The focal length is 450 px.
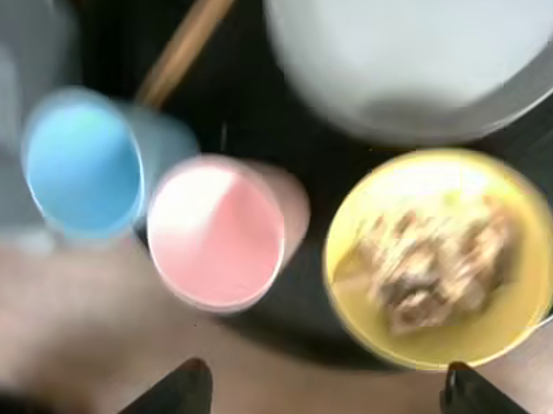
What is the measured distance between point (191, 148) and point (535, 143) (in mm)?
220

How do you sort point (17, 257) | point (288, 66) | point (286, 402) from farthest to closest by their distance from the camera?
1. point (17, 257)
2. point (286, 402)
3. point (288, 66)

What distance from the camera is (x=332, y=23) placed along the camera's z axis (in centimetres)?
28.0

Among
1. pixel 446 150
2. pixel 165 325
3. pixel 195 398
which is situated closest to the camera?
pixel 195 398

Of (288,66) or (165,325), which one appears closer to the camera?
(288,66)

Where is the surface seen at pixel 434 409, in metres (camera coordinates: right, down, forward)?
(0.110, 0.142, 0.297)

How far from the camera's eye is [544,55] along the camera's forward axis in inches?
9.37

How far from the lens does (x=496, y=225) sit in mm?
252

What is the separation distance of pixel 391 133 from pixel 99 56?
219mm

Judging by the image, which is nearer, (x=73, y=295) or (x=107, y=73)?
(x=107, y=73)

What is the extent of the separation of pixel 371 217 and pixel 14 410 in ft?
1.279

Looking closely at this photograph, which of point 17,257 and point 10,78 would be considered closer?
point 10,78

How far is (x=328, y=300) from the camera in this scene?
0.310 meters

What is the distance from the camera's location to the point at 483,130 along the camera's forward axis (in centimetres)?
25.2

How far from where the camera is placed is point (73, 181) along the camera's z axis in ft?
0.923

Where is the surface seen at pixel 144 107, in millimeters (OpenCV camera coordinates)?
(-93, -71, 333)

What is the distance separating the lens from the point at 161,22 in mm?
322

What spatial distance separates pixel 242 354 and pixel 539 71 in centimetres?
28.0

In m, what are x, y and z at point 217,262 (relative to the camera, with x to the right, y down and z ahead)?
(-0.033, 0.032, 0.262)

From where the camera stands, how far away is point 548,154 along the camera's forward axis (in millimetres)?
246

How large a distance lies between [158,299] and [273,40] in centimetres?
21.6

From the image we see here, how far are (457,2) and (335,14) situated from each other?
0.073m

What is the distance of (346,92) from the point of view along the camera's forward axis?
0.279 metres
